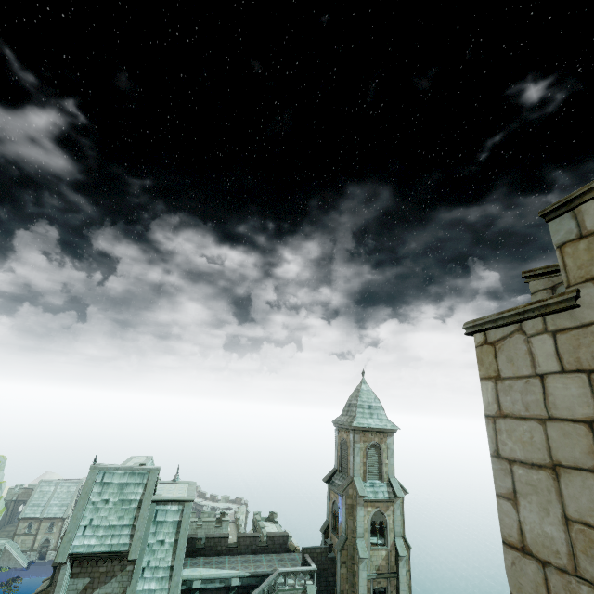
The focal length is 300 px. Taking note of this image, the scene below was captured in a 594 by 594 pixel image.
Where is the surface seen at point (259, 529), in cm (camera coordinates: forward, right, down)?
(4553, -576, 3564)

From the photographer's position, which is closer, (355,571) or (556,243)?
(556,243)

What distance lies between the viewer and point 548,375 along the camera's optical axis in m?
2.52

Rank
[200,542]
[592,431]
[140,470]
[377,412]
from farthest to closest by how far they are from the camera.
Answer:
1. [200,542]
2. [377,412]
3. [140,470]
4. [592,431]

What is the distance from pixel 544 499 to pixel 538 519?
0.17 metres

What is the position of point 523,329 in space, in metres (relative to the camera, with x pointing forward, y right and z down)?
(2.78, 2.13, 0.31)

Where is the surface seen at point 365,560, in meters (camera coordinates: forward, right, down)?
(27.31, 6.27, 24.20)

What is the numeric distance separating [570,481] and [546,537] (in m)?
0.52

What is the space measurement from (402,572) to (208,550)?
1888 centimetres

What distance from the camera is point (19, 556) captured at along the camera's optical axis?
59688mm

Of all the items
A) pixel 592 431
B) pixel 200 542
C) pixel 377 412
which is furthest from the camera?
pixel 200 542

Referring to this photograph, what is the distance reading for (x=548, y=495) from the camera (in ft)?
7.76

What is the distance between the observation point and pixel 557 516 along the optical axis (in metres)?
2.29

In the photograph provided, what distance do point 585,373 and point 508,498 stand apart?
4.33 ft

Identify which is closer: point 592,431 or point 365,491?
point 592,431

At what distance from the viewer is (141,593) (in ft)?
73.4

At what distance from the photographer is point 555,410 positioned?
95.0 inches

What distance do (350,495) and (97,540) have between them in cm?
2191

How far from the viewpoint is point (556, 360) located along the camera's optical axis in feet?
8.12

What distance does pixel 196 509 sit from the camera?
70.8 meters

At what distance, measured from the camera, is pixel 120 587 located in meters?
22.3

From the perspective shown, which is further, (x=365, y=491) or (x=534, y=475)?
(x=365, y=491)

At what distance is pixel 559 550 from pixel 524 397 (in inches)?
43.2
